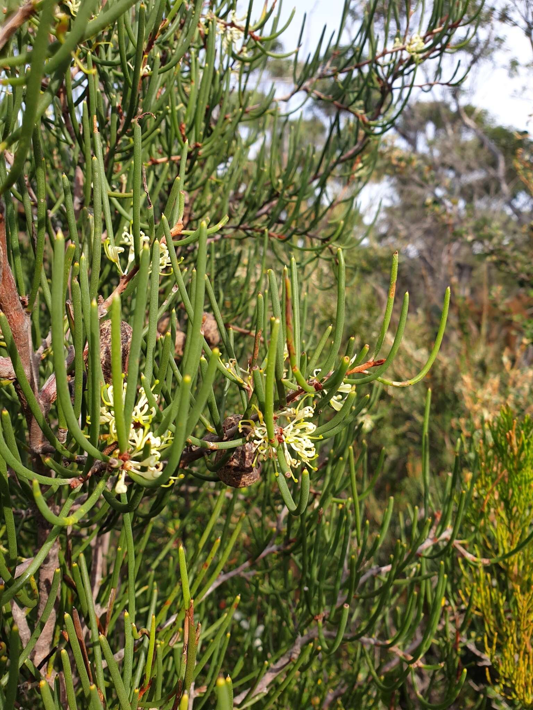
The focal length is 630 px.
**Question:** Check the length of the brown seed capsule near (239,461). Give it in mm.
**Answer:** Probably 24 mm.

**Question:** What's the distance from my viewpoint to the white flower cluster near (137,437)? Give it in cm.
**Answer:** About 18.2 cm from the camera.

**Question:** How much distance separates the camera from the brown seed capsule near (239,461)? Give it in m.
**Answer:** It's about 0.208 m away.

